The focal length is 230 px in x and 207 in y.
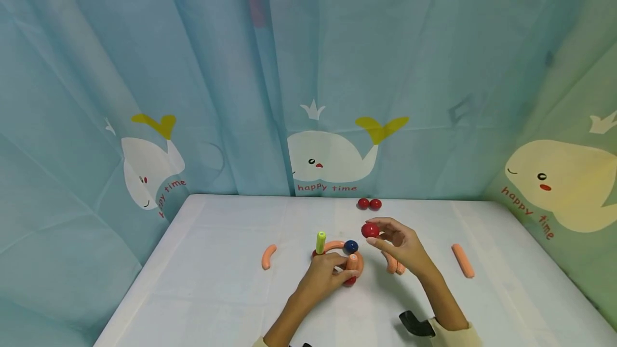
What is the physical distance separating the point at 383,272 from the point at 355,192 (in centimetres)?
26.5

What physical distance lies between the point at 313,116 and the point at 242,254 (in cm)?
42.1

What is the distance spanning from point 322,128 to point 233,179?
0.351m

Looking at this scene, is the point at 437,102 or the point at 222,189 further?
the point at 222,189

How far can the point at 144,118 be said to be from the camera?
0.575m

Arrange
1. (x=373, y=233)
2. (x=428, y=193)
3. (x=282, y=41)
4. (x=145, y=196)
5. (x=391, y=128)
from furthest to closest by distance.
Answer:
1. (x=428, y=193)
2. (x=145, y=196)
3. (x=391, y=128)
4. (x=373, y=233)
5. (x=282, y=41)

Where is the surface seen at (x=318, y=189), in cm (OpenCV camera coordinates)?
(6.8, 5.6, 72.6)

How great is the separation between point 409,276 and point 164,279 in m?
0.573

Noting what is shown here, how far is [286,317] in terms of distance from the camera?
39.9cm

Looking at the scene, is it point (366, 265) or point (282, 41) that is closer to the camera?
point (282, 41)

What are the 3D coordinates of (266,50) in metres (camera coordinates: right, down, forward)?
(-0.059, -0.272, 0.455)

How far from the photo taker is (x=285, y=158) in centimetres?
63.9

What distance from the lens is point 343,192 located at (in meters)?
0.725

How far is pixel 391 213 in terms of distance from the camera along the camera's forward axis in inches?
27.54

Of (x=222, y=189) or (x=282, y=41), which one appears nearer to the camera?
(x=282, y=41)

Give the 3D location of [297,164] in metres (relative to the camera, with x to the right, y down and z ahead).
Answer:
(0.001, -0.026, 0.629)

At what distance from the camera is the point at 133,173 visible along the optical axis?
53.6 cm

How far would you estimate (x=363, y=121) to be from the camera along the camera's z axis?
514 millimetres

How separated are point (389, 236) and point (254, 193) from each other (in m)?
0.439

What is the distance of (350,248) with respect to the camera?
22.81 inches

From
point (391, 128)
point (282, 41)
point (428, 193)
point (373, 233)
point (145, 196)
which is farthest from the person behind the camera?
point (428, 193)

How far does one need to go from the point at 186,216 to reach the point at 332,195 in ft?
1.504

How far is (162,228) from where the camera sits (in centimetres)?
65.4
